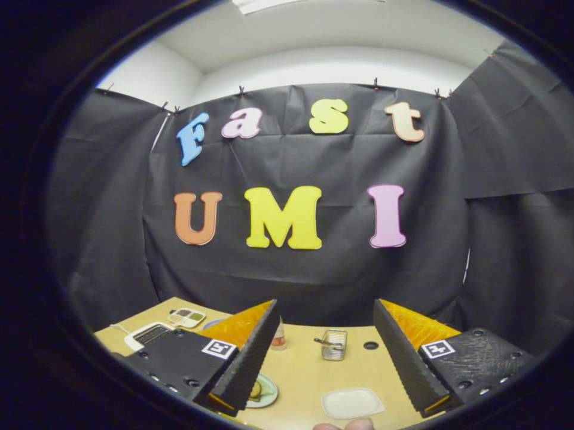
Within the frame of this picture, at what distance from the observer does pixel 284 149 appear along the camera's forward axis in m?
0.88

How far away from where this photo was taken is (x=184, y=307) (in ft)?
2.58

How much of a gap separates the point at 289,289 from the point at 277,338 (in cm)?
34.3

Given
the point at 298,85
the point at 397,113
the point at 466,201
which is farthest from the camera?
the point at 298,85

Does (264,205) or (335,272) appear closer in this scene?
(335,272)

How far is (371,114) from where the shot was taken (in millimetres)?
775

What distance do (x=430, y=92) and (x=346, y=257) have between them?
1.19 meters

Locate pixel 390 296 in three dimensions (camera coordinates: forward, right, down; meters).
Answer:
(0.740, 0.467, 0.452)

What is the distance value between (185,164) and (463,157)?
150.1cm

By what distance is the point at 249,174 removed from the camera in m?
0.92

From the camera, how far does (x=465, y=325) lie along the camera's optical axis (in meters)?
0.46

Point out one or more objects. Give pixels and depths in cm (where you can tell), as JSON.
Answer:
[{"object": "light wooden tabletop", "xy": [307, 369]}, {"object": "small metal toaster", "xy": [333, 344], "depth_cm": 44.7}, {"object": "white rectangular tray", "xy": [351, 403]}]

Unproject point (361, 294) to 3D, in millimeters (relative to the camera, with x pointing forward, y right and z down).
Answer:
(770, 325, 423)

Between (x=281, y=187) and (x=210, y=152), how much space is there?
0.50 meters

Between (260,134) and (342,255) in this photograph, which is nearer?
(342,255)

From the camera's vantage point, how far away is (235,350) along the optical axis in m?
0.07

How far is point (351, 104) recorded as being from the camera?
79.9cm

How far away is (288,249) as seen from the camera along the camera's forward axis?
0.87m
